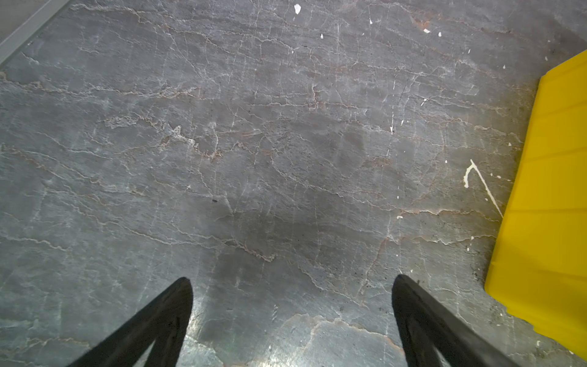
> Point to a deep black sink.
Not in the image
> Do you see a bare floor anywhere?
Yes
